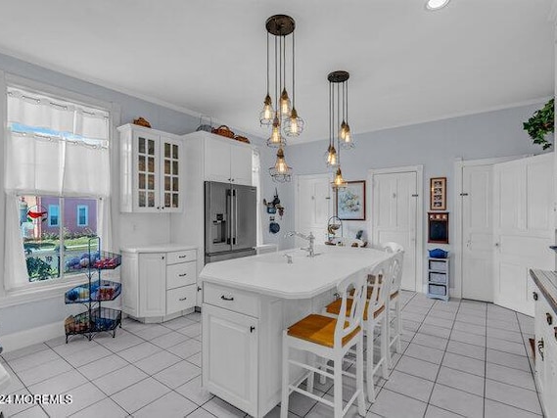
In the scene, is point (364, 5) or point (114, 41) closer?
point (364, 5)

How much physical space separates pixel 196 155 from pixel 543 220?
178 inches

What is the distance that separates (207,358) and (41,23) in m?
2.95

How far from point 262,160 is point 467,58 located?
3.78m

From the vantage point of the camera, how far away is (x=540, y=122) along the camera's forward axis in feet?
9.90

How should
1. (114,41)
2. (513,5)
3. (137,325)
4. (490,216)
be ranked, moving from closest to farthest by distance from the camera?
(513,5) < (114,41) < (137,325) < (490,216)

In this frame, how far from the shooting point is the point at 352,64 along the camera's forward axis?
3.03 meters

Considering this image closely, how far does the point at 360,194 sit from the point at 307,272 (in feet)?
12.0

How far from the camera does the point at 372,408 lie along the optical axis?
2.05 metres

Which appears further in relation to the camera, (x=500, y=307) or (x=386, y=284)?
(x=500, y=307)

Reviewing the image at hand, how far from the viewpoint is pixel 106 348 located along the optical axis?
296 centimetres

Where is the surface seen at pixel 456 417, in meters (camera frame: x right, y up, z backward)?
(1.18, -1.38, -1.94)

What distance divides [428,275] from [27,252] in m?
5.21

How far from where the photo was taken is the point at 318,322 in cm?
203

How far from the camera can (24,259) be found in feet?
10.0

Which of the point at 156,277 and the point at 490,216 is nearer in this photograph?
the point at 156,277

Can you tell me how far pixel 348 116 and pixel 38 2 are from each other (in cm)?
374

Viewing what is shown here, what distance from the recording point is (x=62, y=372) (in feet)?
8.32

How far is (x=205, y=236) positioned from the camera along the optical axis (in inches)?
155

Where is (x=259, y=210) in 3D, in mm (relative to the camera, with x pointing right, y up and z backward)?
(-356, -37, -5791)

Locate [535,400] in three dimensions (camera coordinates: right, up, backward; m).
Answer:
(1.85, -1.38, -2.09)

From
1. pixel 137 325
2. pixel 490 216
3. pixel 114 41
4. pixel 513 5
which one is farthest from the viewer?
pixel 490 216

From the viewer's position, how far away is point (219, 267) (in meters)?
2.24
